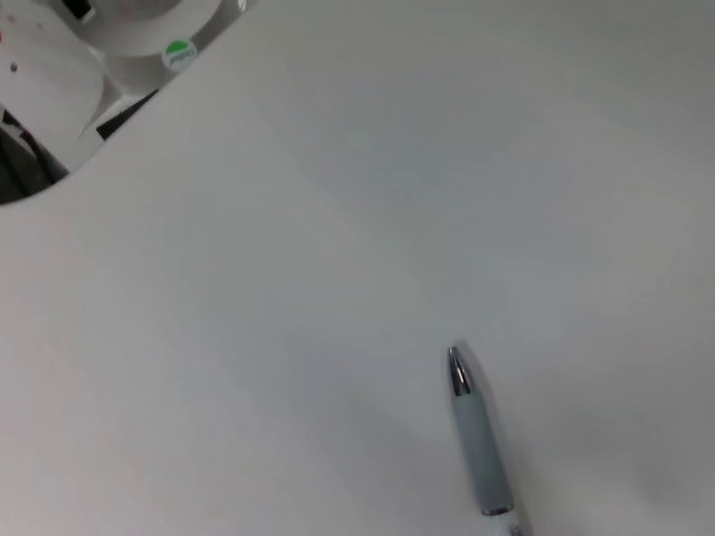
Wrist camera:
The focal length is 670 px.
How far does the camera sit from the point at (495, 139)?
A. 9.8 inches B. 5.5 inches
A
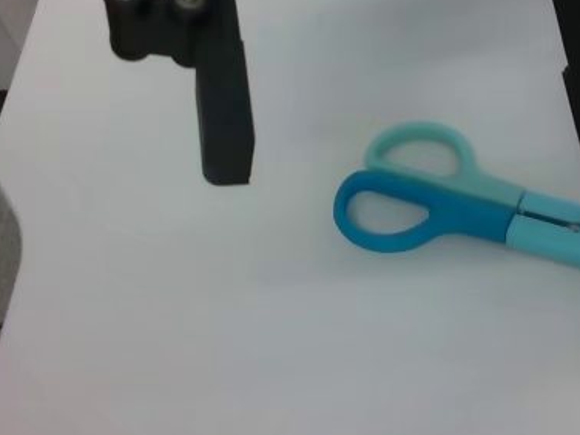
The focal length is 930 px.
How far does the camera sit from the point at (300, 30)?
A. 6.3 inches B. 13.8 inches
B
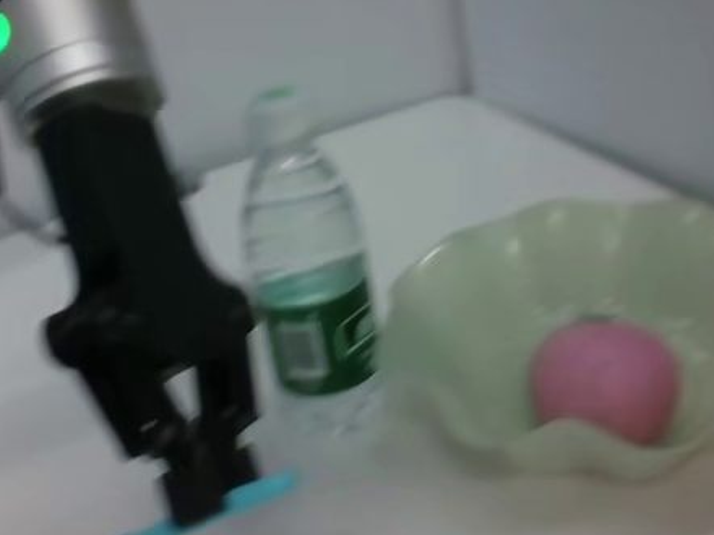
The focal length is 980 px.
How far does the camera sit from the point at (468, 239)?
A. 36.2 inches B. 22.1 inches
B
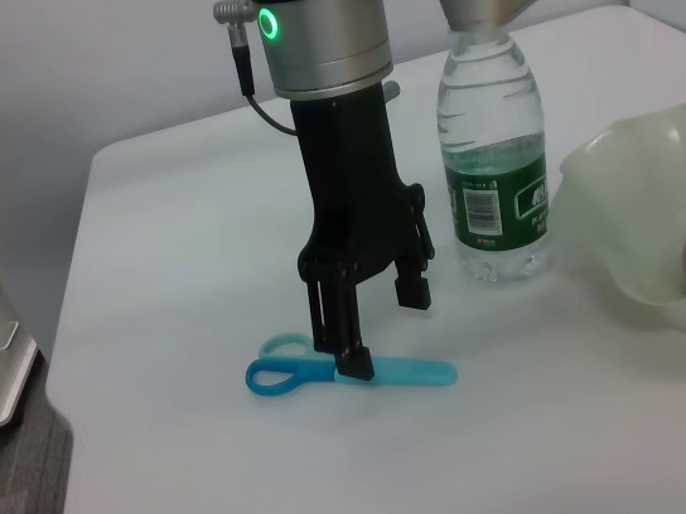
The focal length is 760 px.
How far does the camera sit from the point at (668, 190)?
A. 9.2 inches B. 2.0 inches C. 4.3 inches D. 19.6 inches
D
